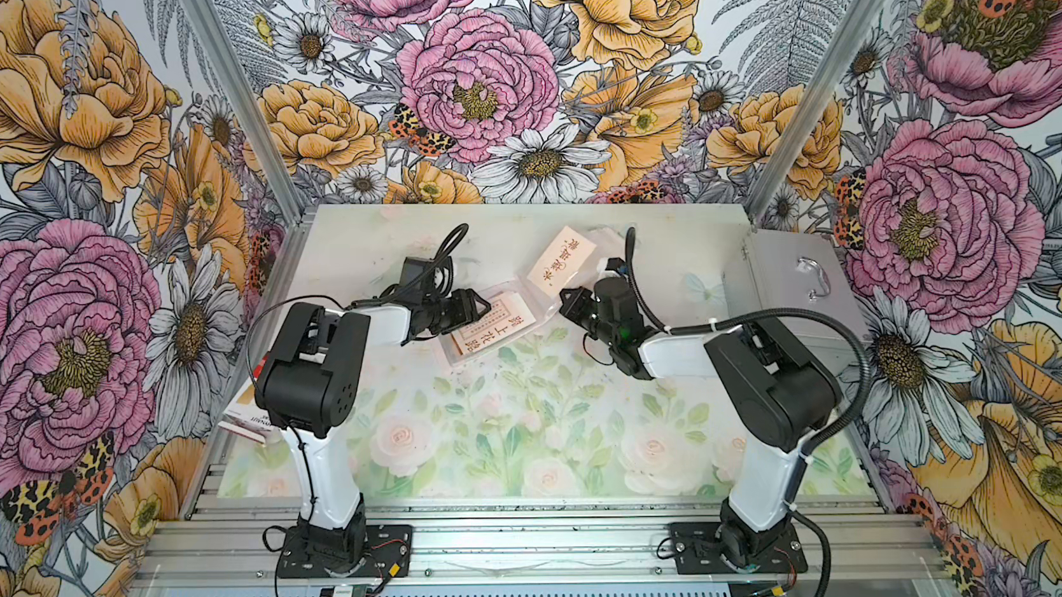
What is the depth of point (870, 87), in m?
0.898
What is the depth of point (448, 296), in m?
0.910
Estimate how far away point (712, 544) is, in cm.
75.4
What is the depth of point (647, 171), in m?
1.196
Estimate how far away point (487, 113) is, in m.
1.067
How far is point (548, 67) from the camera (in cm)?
98.6
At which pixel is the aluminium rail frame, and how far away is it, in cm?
(597, 554), 76.7 cm
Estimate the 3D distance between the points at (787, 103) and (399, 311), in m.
0.934
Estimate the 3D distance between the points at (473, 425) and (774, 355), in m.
0.530
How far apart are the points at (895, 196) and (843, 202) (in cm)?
13.0
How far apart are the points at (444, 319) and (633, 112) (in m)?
0.613
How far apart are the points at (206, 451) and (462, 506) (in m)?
0.499
